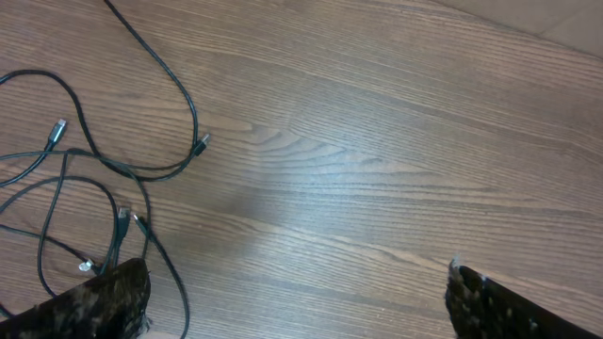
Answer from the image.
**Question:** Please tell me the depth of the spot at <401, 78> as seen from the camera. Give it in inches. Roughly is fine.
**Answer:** Depth: 18 in.

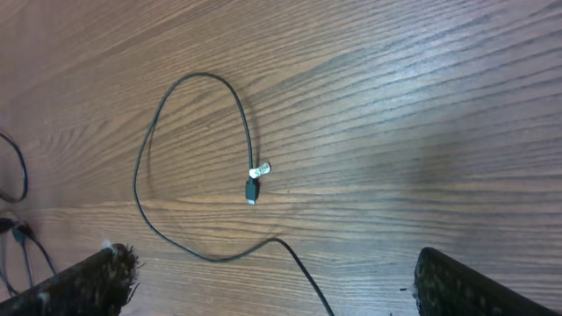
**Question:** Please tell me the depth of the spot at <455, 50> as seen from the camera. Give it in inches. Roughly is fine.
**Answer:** Depth: 9 in.

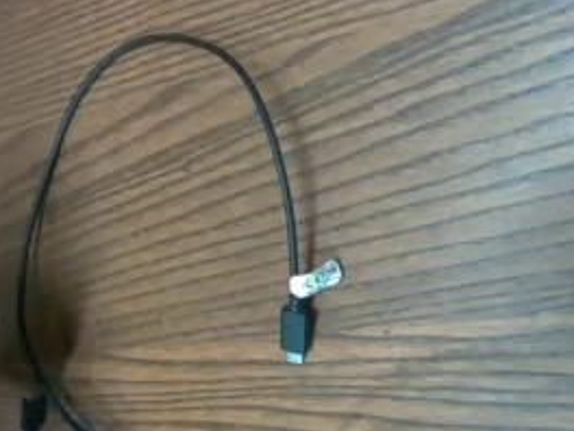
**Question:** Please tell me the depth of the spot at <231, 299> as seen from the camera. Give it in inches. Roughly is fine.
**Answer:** Depth: 13 in.

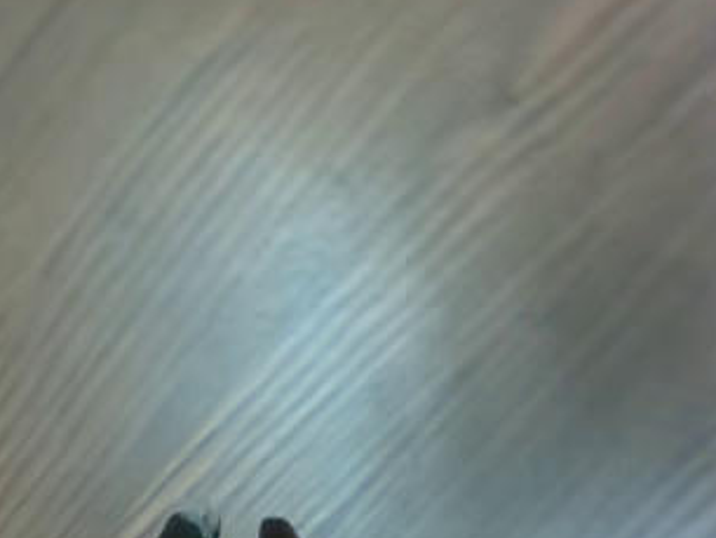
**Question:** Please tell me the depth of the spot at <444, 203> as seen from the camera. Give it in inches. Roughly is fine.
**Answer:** Depth: 14 in.

